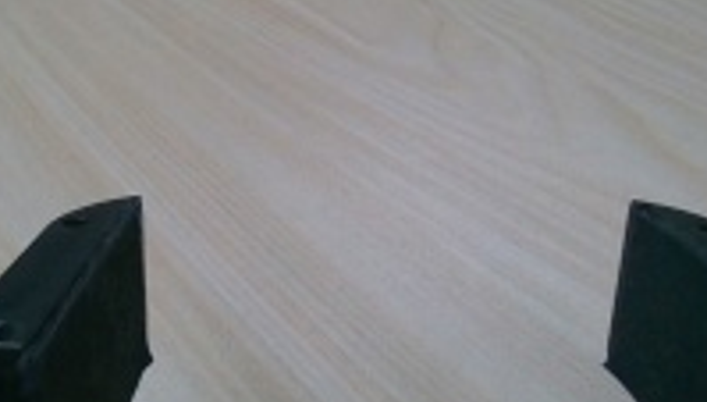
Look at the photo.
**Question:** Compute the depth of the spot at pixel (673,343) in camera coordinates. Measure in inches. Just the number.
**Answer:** 3.6

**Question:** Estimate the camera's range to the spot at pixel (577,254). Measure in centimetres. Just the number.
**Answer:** 18.4

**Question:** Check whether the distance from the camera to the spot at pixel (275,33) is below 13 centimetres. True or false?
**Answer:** False

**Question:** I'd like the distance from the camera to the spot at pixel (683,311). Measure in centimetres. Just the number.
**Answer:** 8.9

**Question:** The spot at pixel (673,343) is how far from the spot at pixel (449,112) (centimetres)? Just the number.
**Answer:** 13.7

